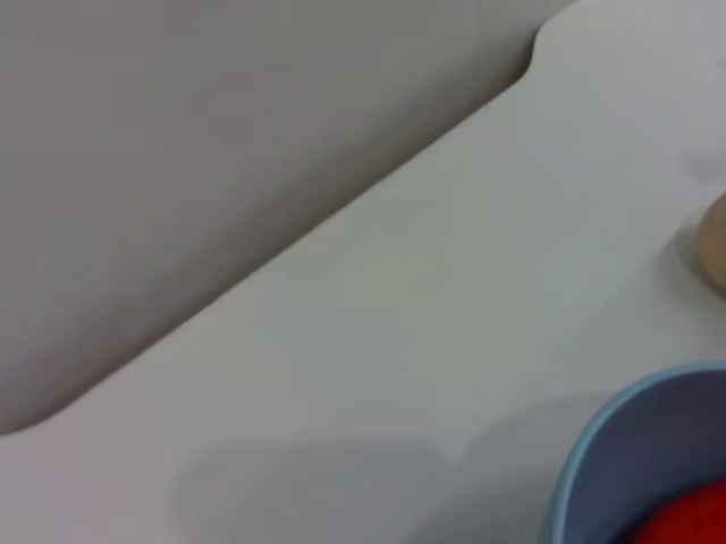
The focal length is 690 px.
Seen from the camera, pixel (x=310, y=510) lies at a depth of 0.254 m.
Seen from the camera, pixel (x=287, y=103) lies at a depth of 0.313 m.
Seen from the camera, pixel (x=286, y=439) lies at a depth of 0.272 m.
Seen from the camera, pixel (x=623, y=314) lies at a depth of 0.295 m.
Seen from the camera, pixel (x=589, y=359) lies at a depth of 0.284 m.
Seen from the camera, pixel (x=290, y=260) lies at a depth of 0.327 m.
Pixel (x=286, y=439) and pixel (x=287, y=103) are 0.148 m apart.
